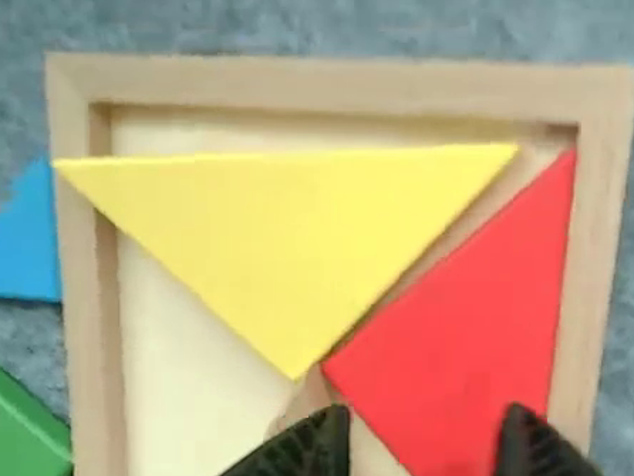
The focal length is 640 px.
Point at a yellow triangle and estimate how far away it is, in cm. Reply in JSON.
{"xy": [289, 240], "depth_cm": 13.4}
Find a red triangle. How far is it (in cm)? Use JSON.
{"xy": [459, 347], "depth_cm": 13.4}
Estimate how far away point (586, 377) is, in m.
0.130
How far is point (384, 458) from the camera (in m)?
0.149
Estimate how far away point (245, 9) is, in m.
0.135
